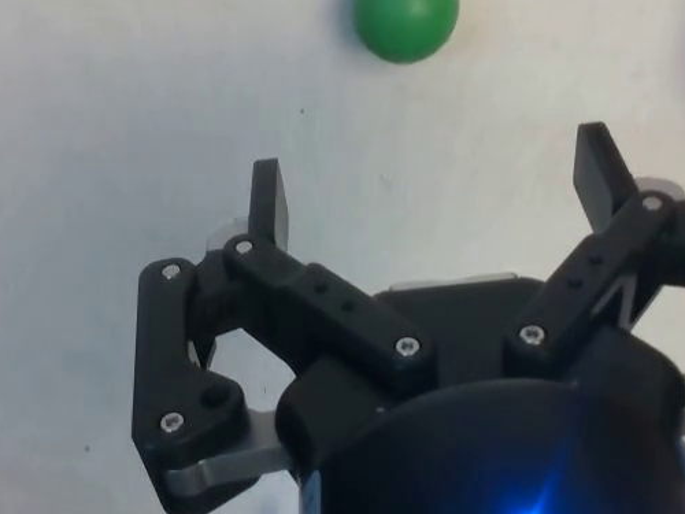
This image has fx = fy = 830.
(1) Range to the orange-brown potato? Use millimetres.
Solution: can't see any orange-brown potato
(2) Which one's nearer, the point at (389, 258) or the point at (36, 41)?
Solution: point at (36, 41)
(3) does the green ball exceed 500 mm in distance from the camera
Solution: nope
